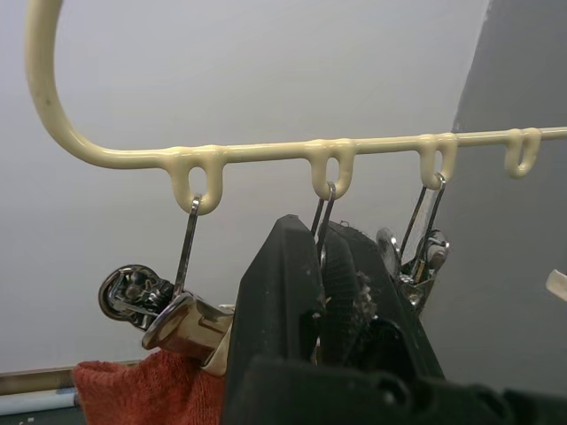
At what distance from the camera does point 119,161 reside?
100 mm

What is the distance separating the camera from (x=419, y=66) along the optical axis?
0.593 metres

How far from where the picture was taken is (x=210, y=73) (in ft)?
1.704

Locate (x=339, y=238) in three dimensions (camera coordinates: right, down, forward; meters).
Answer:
(0.014, 0.007, 0.088)

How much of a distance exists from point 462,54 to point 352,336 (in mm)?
680

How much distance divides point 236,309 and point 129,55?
527 mm

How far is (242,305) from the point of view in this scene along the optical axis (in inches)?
2.76

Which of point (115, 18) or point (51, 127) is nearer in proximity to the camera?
point (51, 127)

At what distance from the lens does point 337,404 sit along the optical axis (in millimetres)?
48

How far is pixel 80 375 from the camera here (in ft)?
0.328

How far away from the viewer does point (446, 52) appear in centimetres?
59.4

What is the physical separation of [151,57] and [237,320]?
524 mm

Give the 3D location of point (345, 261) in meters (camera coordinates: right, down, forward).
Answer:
(0.014, 0.011, 0.078)

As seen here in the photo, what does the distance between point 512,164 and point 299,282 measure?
0.473ft

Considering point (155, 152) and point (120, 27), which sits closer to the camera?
point (155, 152)

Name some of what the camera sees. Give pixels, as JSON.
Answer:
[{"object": "brick red sock", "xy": [133, 390]}]

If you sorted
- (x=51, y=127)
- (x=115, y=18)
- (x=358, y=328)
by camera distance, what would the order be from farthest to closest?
(x=115, y=18), (x=51, y=127), (x=358, y=328)

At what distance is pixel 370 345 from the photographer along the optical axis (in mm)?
65
